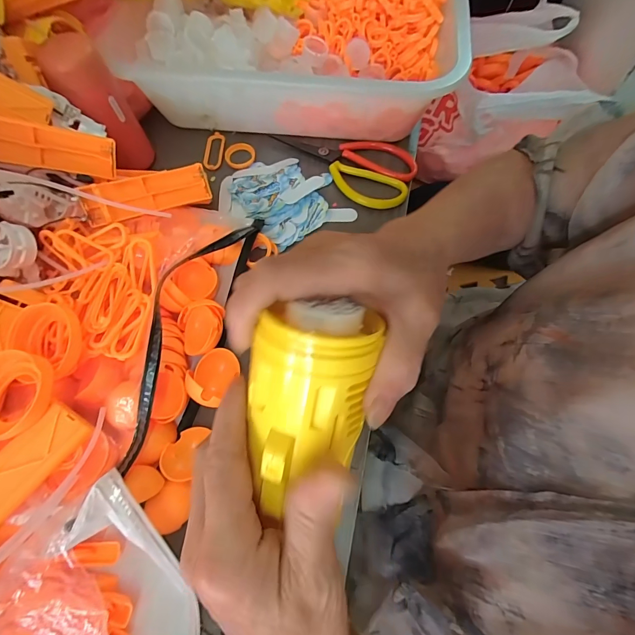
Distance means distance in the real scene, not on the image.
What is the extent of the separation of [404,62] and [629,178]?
28.5cm

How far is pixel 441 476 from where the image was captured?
24.5 centimetres

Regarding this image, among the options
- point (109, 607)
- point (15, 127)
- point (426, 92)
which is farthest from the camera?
point (426, 92)

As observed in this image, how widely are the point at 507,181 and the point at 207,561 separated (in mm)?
295

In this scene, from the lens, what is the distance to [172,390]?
27.3 centimetres

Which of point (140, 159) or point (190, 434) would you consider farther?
point (140, 159)

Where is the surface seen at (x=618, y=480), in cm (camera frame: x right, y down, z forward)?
(13.5, 7.3, 15.0)

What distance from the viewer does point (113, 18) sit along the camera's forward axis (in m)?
0.36

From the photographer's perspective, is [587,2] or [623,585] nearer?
[623,585]

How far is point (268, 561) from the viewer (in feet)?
0.42

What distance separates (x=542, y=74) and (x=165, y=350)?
716 millimetres

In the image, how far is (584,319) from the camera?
0.19m

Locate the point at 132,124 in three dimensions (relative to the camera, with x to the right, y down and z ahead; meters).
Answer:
(-0.198, -0.206, 0.358)

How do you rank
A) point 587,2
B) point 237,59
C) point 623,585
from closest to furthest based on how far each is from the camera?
point 623,585
point 237,59
point 587,2

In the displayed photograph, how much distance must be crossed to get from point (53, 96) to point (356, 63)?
308mm

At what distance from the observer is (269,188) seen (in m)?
0.36

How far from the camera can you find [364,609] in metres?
0.32

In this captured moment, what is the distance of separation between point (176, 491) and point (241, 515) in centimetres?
14.9

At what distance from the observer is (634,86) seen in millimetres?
471

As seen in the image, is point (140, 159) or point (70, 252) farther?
point (140, 159)

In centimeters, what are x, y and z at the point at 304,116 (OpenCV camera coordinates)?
(-1.4, -22.1, 36.8)

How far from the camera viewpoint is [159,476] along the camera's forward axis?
9.91 inches

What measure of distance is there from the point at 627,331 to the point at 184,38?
0.49 meters
